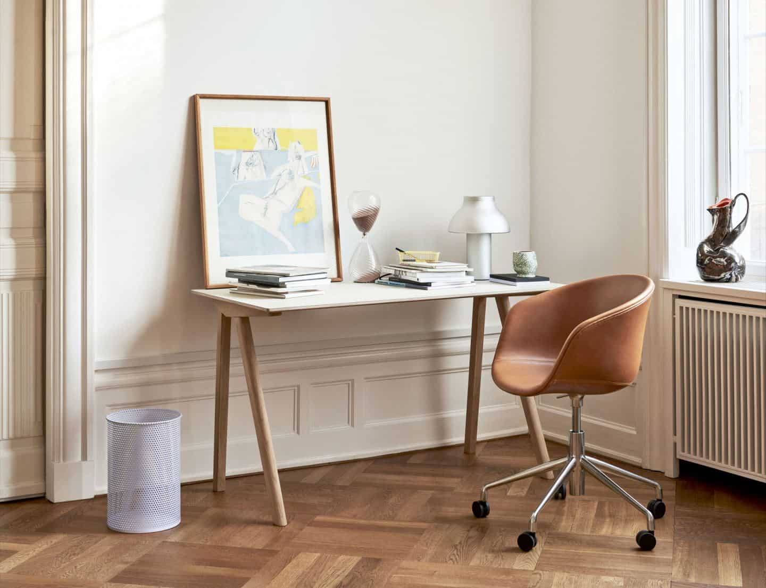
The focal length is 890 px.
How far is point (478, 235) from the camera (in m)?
3.840
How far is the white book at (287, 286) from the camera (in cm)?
324.0
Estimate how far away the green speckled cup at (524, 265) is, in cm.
373.6
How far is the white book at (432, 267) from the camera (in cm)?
358.8
